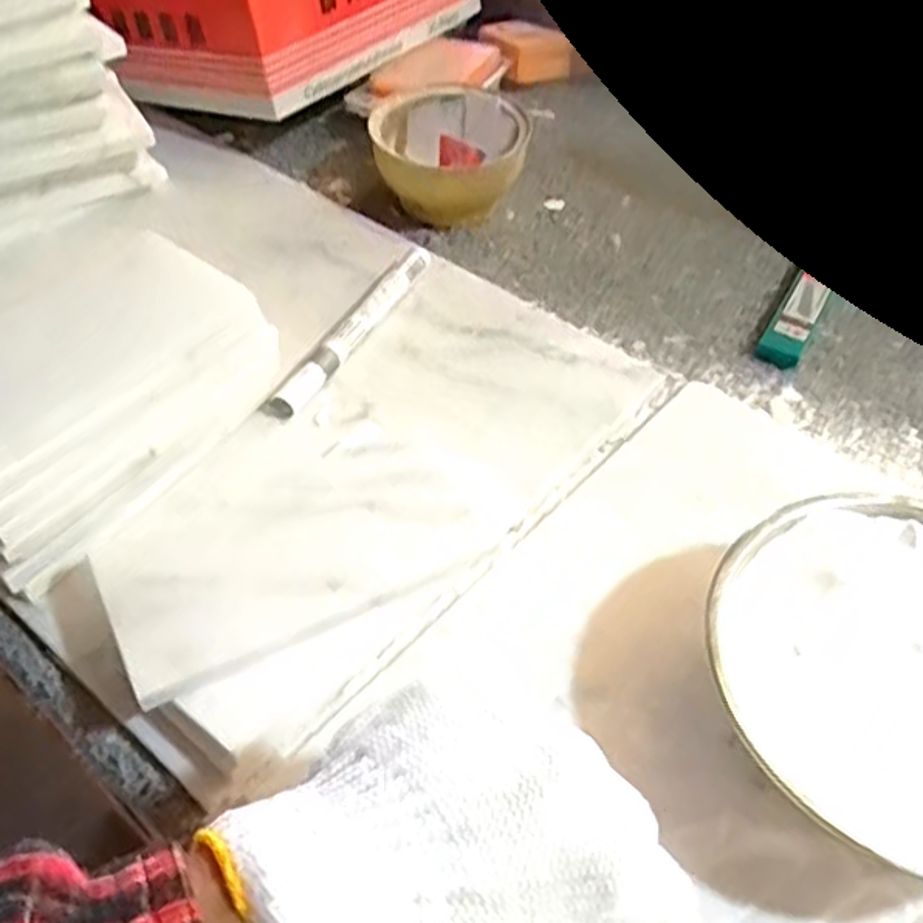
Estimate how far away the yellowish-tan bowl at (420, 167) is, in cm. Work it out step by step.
Edges: (367, 132), (531, 132)
Physical size across the view ≈ 10.4 cm
Size in the image = 531 - 367 = 164 px
Focal length ≈ 910 px
Distance from the camera = focal length · physical size / size in the image = 910 · 10.4 / 164 = 57.7 cm
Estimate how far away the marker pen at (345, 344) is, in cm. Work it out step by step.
Edges: (425, 249), (273, 417)
Physical size across the view ≈ 12.0 cm
Size in the image = √((425 - 273)² + (417 - 249)²) = 227 px
Distance from the camera = focal length · physical size / size in the image = 910 · 12.0 / 227 = 48.1 cm
